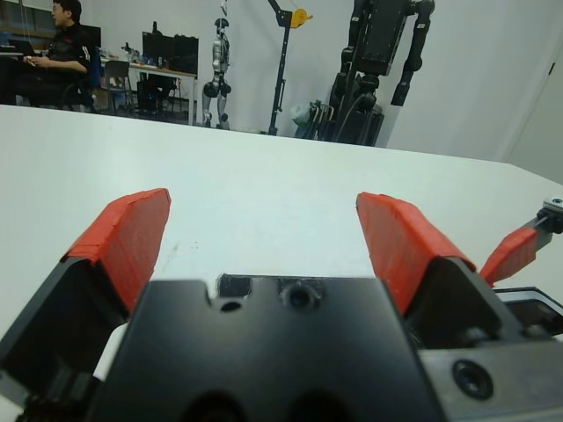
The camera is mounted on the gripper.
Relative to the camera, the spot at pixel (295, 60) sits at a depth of 2.78 m.
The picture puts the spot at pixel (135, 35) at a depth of 3.04 m.
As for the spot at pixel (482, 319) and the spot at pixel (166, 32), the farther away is the spot at pixel (166, 32).
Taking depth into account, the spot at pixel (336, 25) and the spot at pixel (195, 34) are 1.54 m apart.
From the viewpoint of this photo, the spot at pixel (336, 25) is 2.61 m away.
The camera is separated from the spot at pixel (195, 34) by 2.96 m.
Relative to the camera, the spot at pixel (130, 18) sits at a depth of 2.96 m.
